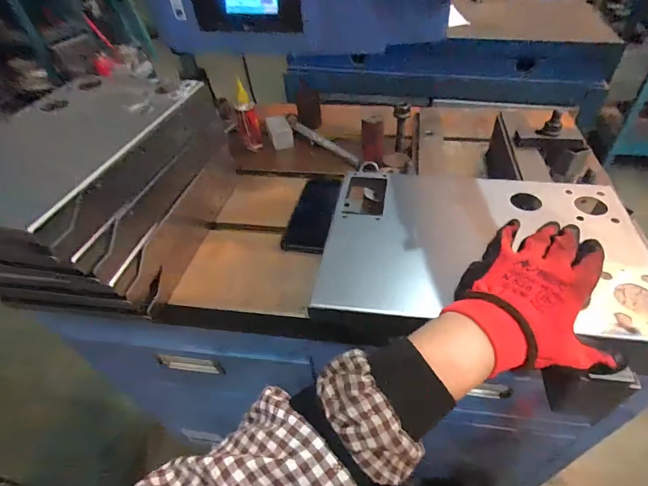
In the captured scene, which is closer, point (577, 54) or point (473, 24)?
point (577, 54)

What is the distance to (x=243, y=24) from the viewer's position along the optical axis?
2.246 ft

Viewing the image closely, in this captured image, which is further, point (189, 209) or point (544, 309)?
point (189, 209)

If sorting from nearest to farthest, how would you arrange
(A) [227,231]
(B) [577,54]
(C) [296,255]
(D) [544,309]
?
1. (D) [544,309]
2. (C) [296,255]
3. (A) [227,231]
4. (B) [577,54]

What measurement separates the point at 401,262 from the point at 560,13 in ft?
4.37

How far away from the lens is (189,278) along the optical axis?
513 mm

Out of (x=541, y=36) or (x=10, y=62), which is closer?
(x=10, y=62)

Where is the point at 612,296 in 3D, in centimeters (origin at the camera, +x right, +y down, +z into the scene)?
(24.2, 4.5, 28.8)

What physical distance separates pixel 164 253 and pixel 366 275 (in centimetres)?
26.8

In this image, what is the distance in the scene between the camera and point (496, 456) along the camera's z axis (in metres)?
0.84

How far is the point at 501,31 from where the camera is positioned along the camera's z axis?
1296 millimetres

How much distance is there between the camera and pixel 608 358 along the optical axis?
0.824ft

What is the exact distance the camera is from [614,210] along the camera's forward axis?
0.36 m

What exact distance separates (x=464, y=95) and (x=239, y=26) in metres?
0.80

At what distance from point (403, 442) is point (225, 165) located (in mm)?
512

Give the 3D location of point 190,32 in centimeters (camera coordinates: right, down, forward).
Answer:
(-29.0, -46.2, 82.0)

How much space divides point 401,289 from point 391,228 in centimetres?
6.6

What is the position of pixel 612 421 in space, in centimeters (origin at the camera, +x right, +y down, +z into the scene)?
(43.5, 27.0, 51.8)

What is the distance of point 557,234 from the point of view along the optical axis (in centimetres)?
31.0

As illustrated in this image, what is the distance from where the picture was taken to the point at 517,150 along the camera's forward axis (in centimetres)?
53.5

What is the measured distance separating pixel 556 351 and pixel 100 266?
420 millimetres

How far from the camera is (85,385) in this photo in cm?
112.5

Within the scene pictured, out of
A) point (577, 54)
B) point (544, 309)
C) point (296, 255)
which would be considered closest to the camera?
point (544, 309)
